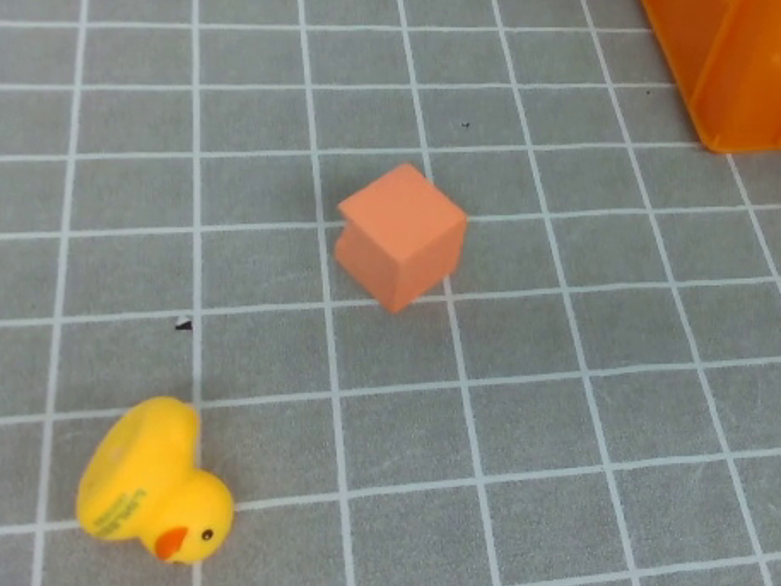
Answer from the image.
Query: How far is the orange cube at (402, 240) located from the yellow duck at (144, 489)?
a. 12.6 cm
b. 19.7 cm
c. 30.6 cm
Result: a.
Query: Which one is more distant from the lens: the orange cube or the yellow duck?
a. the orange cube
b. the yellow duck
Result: a.
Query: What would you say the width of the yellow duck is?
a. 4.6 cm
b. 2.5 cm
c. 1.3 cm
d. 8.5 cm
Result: a.
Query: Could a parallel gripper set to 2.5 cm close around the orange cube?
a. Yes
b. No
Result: b.
